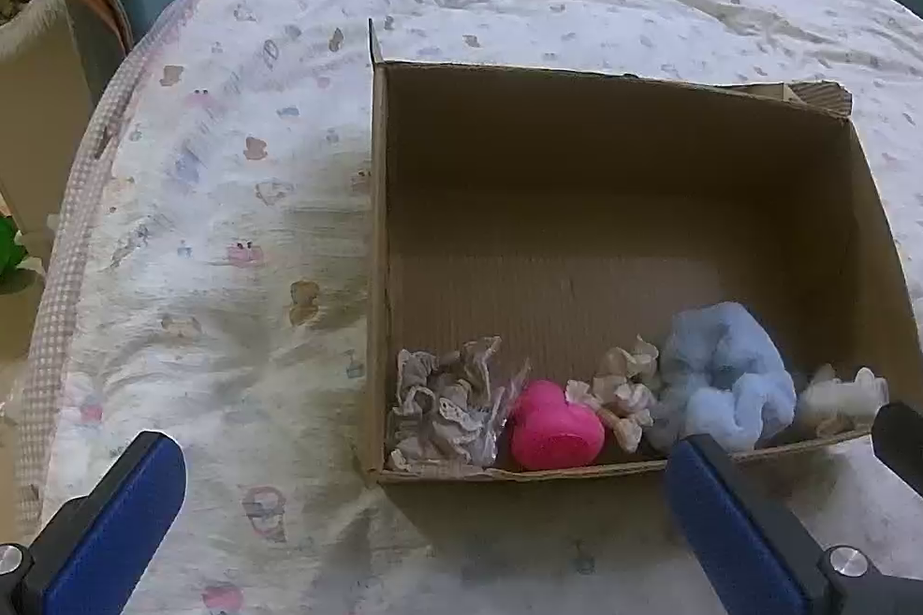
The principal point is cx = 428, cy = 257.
Identify the pink plush heart and give its position relative to the camera as x, y, z in metres, using the axes x right, y down, z forward. [0.058, 0.075, 0.259]
